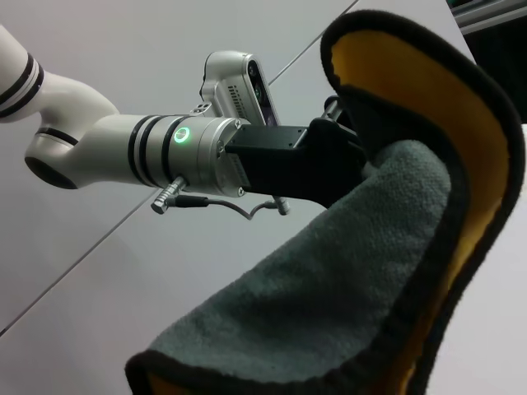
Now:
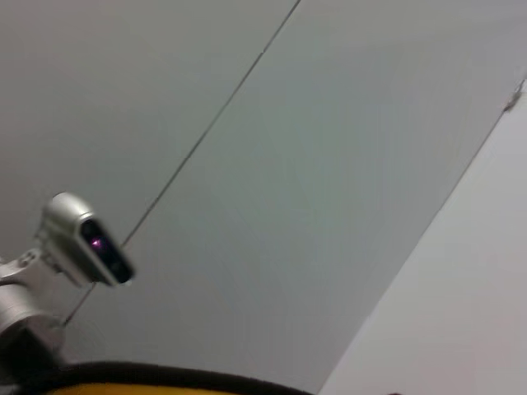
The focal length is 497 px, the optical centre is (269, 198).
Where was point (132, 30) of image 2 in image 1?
[127, 57]
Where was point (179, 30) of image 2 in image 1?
[171, 68]
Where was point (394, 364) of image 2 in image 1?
out of view
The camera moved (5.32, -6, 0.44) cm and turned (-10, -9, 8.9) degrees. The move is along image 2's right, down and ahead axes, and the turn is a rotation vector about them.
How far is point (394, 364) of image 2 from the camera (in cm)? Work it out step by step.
In image 1: out of view, so can't triangulate
Depth by eye ≈ 70.1 cm
